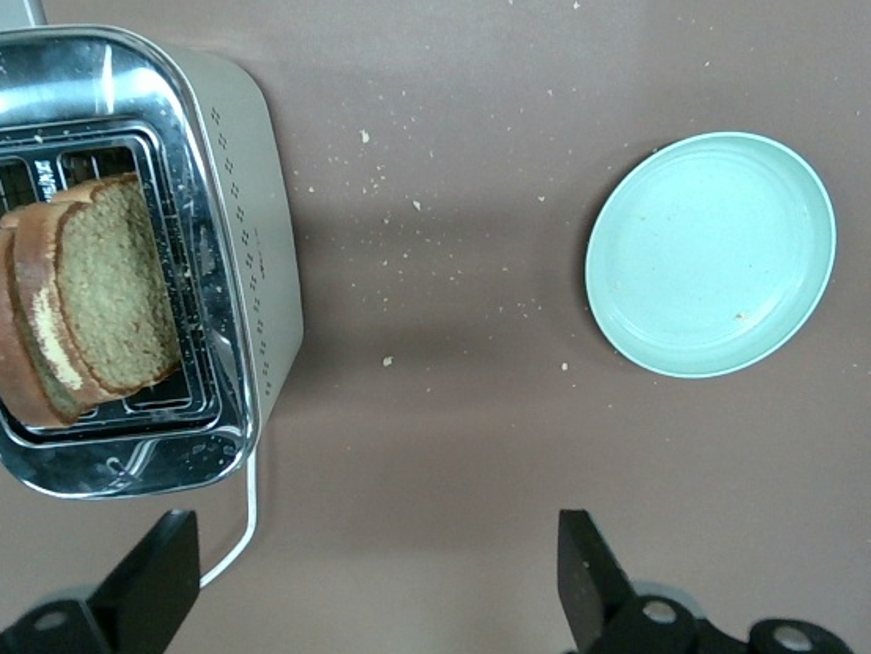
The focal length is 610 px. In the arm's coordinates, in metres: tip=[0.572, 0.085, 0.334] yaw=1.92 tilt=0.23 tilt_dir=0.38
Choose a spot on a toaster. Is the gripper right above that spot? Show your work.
Toaster: pixel (30, 109)
Spot straight below the gripper: (402, 237)
Error right in the picture ~ -0.166 m
Error up in the picture ~ 0.107 m
Picture right, in the arm's axes = (cos(yaw), sin(yaw)) = (cos(1.92), sin(1.92)) = (-0.342, 0.940)
Picture up, in the arm's axes = (-sin(yaw), cos(yaw)) = (-0.940, -0.342)
Move = error right * picture right + error up * picture up = -0.166 * (-0.342, 0.940) + 0.107 * (-0.940, -0.342) = (-0.044, -0.193) m
Target = tip + move = (0.572, 0.085) + (-0.044, -0.193) = (0.528, -0.108) m
Distance to move = sqrt((-0.044)**2 + (-0.193)**2) = 0.198 m
Lined up (within 0.02 m)? 0.198 >= 0.02, so no
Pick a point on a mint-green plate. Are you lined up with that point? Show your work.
Mint-green plate: pixel (712, 247)
Spot straight below the gripper: (402, 237)
Error right in the picture ~ 0.253 m
Error up in the picture ~ -0.012 m
Picture right, in the arm's axes = (cos(yaw), sin(yaw)) = (cos(1.92), sin(1.92)) = (-0.342, 0.940)
Picture up, in the arm's axes = (-sin(yaw), cos(yaw)) = (-0.940, -0.342)
Move = error right * picture right + error up * picture up = 0.253 * (-0.342, 0.940) + (-0.012) * (-0.940, -0.342) = (-0.075, 0.242) m
Target = tip + move = (0.572, 0.085) + (-0.075, 0.242) = (0.497, 0.327) m
Distance to move = sqrt((-0.075)**2 + 0.242**2) = 0.253 m
Lined up (within 0.02 m)? 0.253 >= 0.02, so no
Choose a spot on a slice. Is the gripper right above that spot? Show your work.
Slice: pixel (30, 392)
Spot straight below the gripper: (402, 237)
Error right in the picture ~ -0.165 m
Error up in the picture ~ -0.015 m
Picture right, in the arm's axes = (cos(yaw), sin(yaw)) = (cos(1.92), sin(1.92)) = (-0.342, 0.940)
Picture up, in the arm's axes = (-sin(yaw), cos(yaw)) = (-0.940, -0.342)
Move = error right * picture right + error up * picture up = -0.165 * (-0.342, 0.940) + (-0.015) * (-0.940, -0.342) = (0.071, -0.150) m
Target = tip + move = (0.572, 0.085) + (0.071, -0.150) = (0.643, -0.065) m
Distance to move = sqrt(0.071**2 + (-0.150)**2) = 0.166 m
Lined up (within 0.02 m)? 0.166 >= 0.02, so no
